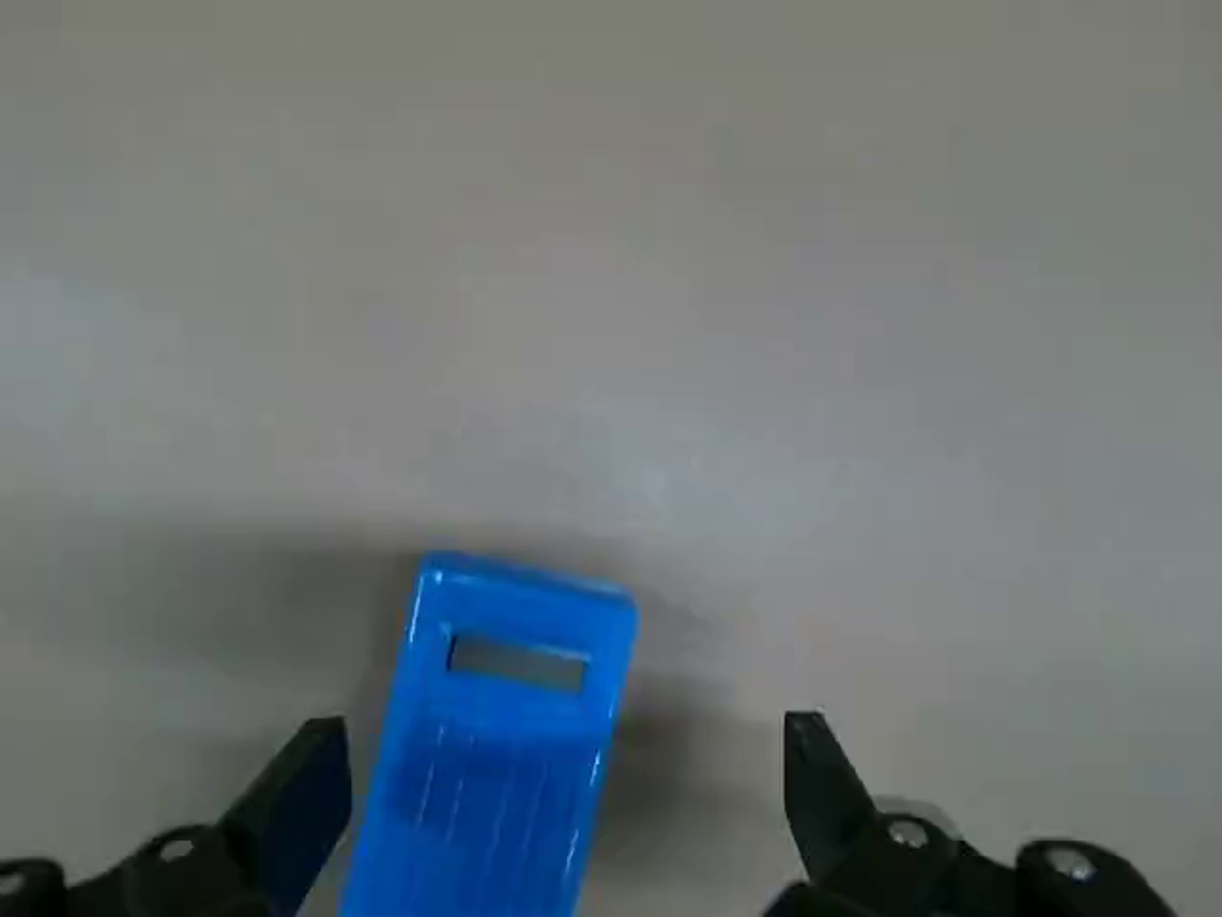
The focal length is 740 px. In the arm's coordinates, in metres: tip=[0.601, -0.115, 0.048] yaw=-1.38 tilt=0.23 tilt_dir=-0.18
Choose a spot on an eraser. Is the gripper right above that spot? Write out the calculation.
Eraser: at (493, 755)
Where the gripper would land: (572, 713)
Error right in the picture: about -0.017 m
Error up in the picture: about -0.009 m
Picture right, in the arm's axes = (cos(yaw), sin(yaw)) = (cos(-1.38), sin(-1.38)) = (0.190, -0.982)
Picture up, in the arm's axes = (-sin(yaw), cos(yaw)) = (0.982, 0.190)
Move = error right * picture right + error up * picture up = -0.017 * (0.190, -0.982) + (-0.009) * (0.982, 0.190) = (-0.012, 0.015) m
New position = tip + move = (0.601, -0.115) + (-0.012, 0.015) = (0.589, -0.100) m
Length of the move = sqrt((-0.012)^2 + 0.015^2) = 0.019 m
Lined up (within 0.02 m)? 0.019 < 0.02, so yes
